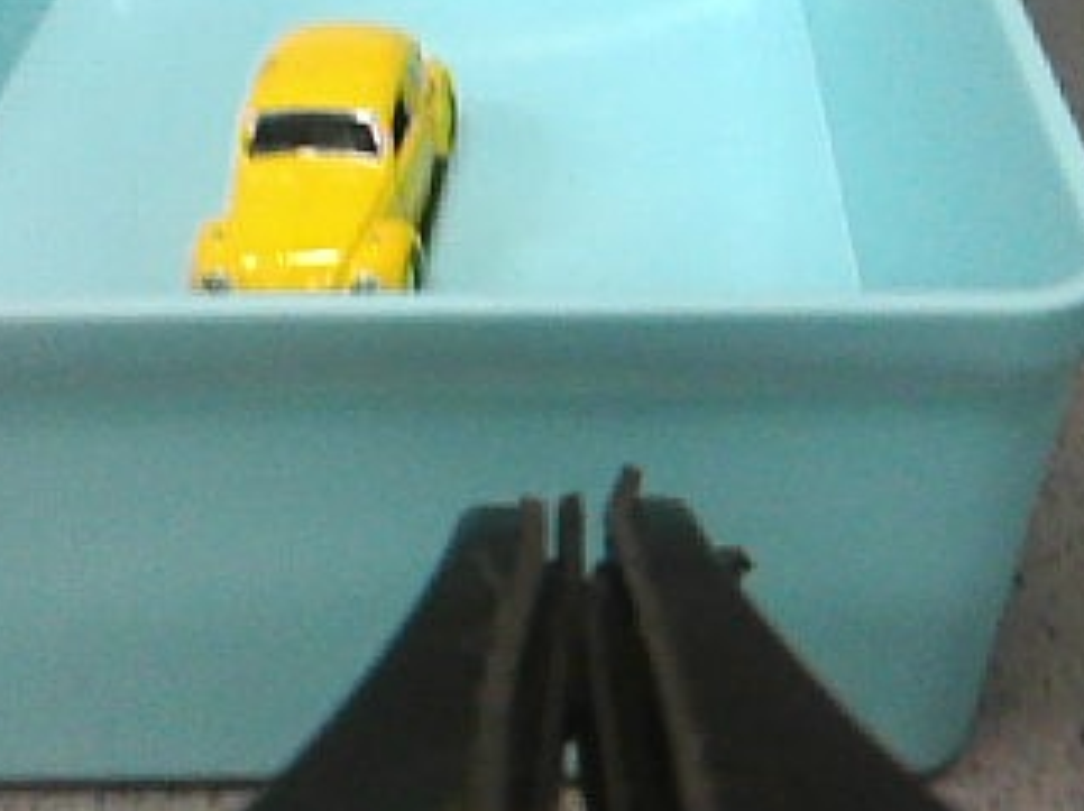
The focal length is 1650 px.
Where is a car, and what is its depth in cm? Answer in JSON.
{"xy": [348, 126], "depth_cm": 35.8}
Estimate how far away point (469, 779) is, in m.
0.080
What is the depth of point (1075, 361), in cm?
20.6
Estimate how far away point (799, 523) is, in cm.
22.5
